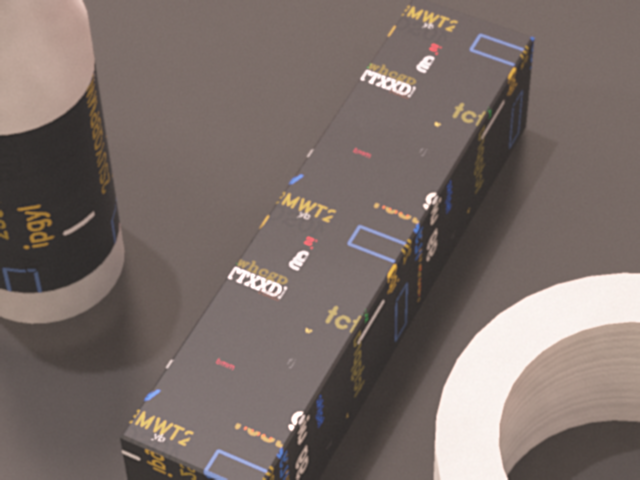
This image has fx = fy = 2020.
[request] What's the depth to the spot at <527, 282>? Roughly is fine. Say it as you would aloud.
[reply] Six hundred seven millimetres
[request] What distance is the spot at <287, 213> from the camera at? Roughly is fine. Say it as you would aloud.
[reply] Five hundred seventy millimetres
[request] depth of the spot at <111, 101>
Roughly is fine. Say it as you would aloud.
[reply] Six hundred fifty-five millimetres
